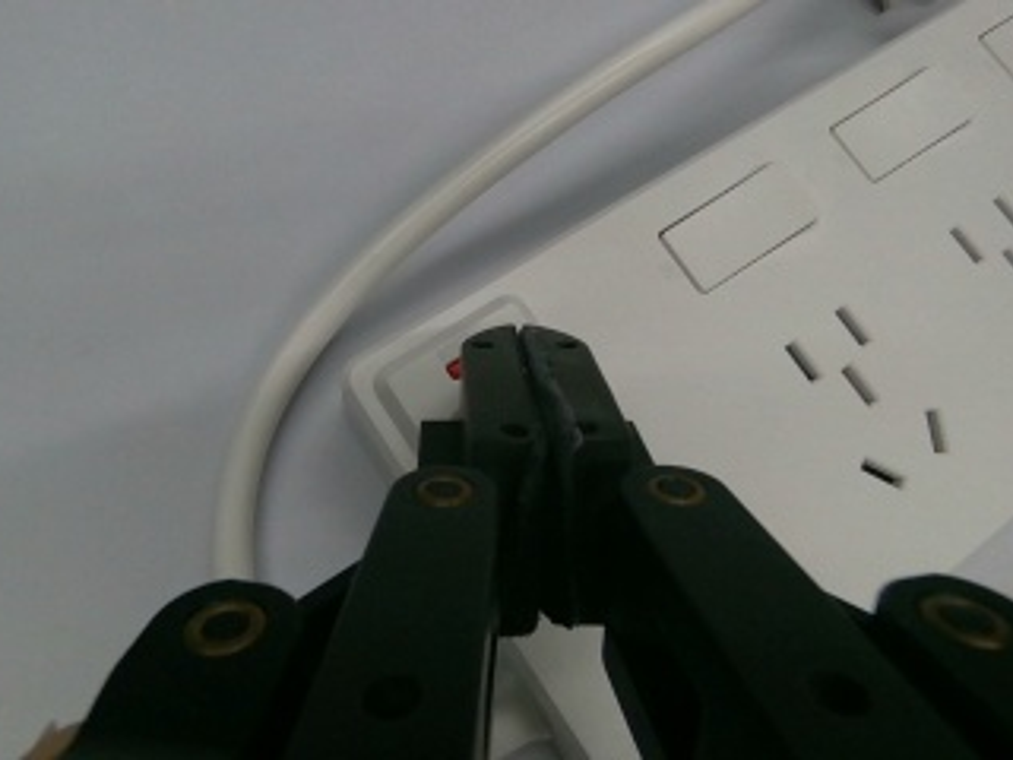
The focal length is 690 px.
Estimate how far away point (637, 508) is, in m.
0.07
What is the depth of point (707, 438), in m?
0.12
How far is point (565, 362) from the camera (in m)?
0.09
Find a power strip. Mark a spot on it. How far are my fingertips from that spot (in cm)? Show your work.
Where the fingertips would meet: pixel (534, 419), depth ~ 11.2 cm
Power strip: pixel (849, 305), depth ~ 12.4 cm
Forward = object depth - fingertip depth = 12.4 - 11.2 = 1.2 cm
Right of the fingertips ~ 5.8 cm
Down from the fingertips ~ -2.0 cm
Distance = sqrt(forward**2 + right**2 + down**2) = sqrt(1.2**2 + 5.8**2 + (-2.0)**2) = 6.3 cm
